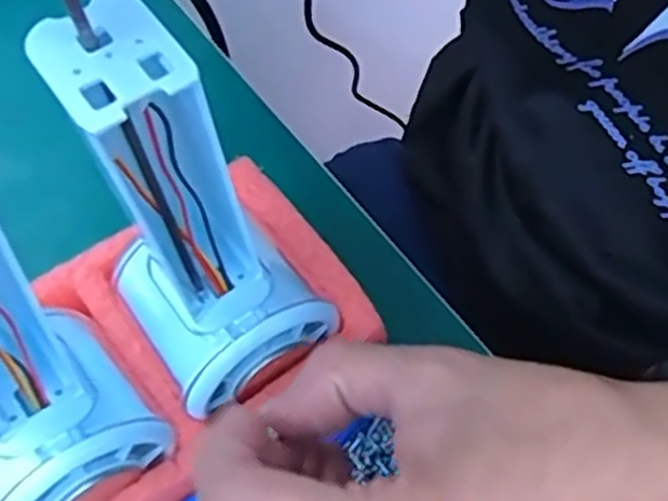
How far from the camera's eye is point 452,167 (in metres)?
0.410

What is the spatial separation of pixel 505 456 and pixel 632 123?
0.607 feet

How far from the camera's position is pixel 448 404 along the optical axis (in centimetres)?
17.6

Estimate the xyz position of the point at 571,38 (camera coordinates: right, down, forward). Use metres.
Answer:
(0.093, -0.082, 0.291)

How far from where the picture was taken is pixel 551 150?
0.327m

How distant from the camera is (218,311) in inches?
9.37

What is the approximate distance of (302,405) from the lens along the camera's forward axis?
0.197 metres

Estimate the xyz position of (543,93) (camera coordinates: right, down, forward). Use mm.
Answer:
(90, -66, 317)

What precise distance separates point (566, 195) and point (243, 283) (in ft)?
0.522

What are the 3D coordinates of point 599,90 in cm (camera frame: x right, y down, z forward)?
(10.8, -6.4, 30.1)

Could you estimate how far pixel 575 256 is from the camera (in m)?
0.335

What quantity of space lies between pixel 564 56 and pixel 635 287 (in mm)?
100

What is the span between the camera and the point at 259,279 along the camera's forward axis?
0.242m

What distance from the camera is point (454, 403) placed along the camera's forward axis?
0.175m

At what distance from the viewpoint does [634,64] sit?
281mm

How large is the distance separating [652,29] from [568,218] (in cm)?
9.2
